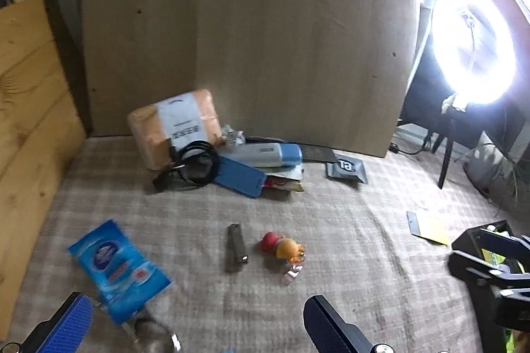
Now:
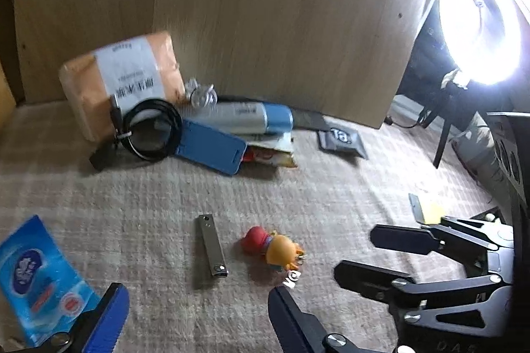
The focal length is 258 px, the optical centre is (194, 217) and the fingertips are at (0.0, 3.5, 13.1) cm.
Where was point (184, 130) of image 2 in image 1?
[220, 164]
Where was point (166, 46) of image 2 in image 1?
[207, 100]
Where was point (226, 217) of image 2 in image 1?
[250, 226]
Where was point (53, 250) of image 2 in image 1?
[126, 242]
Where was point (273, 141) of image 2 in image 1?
[286, 172]
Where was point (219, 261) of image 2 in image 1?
[243, 254]
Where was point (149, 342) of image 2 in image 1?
[191, 306]
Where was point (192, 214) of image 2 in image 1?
[226, 223]
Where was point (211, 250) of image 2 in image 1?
[238, 247]
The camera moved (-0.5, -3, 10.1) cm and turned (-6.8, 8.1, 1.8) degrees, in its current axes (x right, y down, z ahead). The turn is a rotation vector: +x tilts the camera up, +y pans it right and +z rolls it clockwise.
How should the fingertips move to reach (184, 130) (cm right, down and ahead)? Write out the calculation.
Same point in image 1: (220, 164)
Lens distortion: small
Without the rotation = (220, 164) rotated by (6.8, -8.1, -1.8) degrees = (181, 131)
Parallax in x = 181 - 184 = -3 px, too small to triangulate
Depth ≈ 26.7 cm
Right of the camera ≈ -1.1 cm
Down from the camera ≈ -9.4 cm
From the fingertips = (right, down, depth) - fingertips = (-1.1, -9.4, 26.7) - (0.0, 3.5, 13.1) = (-1.1, -12.9, 13.6) cm
Is that point where the fingertips would close? no
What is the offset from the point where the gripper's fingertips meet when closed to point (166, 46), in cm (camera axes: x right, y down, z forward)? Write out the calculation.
Same point in image 1: (207, 100)
Lens distortion: too large to triangulate
Depth ≈ 23.7 cm
Right of the camera ≈ -3.2 cm
Down from the camera ≈ -18.8 cm
From the fingertips = (right, down, depth) - fingertips = (-3.2, -18.8, 23.7) - (0.0, 3.5, 13.1) = (-3.2, -22.3, 10.6) cm
Is that point where the fingertips would close? no
